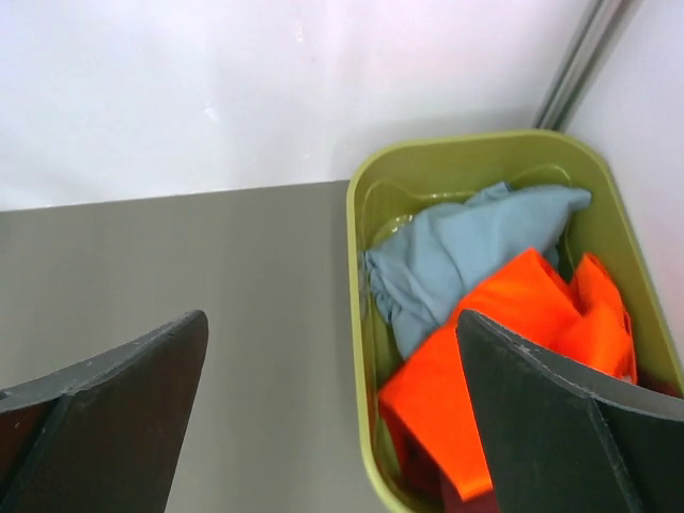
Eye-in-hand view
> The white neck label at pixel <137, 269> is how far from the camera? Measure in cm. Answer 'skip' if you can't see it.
skip
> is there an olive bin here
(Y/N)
Y
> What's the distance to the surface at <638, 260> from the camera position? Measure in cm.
38 centimetres
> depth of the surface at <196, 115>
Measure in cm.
51 centimetres
